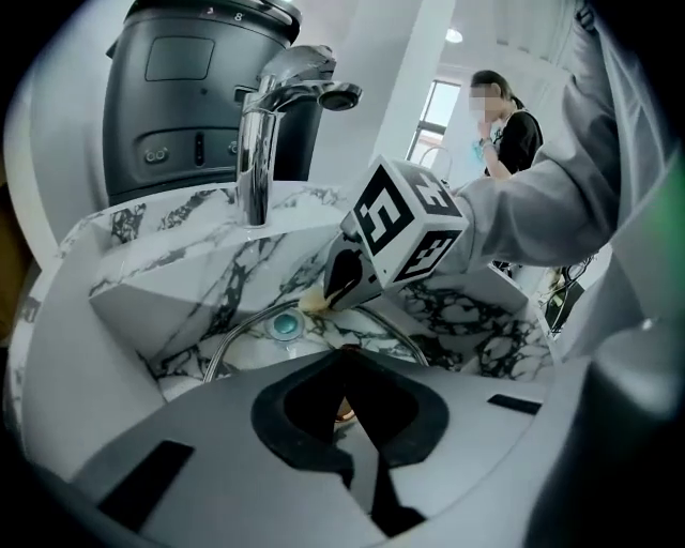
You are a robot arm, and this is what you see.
(1) Say the depth of the spot at (413, 248). (in metres) Just the number.
Solution: 0.10
(2) Say the depth of the chrome faucet at (263, 128). (in metres) Just the number.
Solution: 0.12
(3) Say the depth of the scrubber at (314, 302). (in metres) Just the number.
Solution: 0.24
(4) Say the depth of the spot at (222, 201). (in metres) Just the number.
Solution: 0.17
